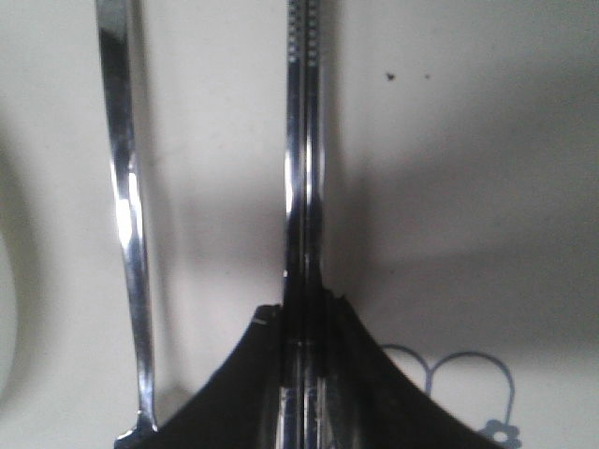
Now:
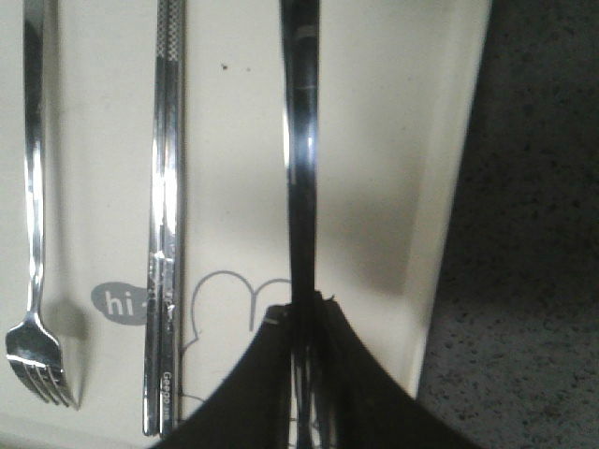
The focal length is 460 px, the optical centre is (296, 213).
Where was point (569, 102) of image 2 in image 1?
out of view
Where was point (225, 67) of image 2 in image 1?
[391, 77]
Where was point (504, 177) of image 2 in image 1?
out of view
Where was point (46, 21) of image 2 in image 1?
[126, 35]
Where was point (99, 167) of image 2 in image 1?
[213, 225]
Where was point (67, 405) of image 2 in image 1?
out of view
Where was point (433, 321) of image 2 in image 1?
out of view
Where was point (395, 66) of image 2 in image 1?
out of view
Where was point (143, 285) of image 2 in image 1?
hidden
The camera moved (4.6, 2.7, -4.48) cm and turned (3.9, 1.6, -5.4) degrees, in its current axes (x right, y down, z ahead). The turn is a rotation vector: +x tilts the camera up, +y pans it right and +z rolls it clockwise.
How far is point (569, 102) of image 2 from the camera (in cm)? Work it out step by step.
Match in image 1: out of view, so can't triangulate
Depth ≈ 14.3 cm
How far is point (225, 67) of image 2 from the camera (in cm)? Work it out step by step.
Match in image 1: (391, 77)
Lens distortion: small
Without the rotation = (391, 77) rotated by (-3.9, -1.6, 5.4) degrees = (387, 120)
Shift in x = 387 - 225 = 162 px
Pixels from centre = 387 - 296 = 91 px
Depth = (focal length * move right - pixels from centre * move ahead) / shift = (460 * 4.6 - 91 * (-4.48)) / 162 = (2116 - (-407.68)) / 162 = 2523.68 / 162 = 15.6 cm
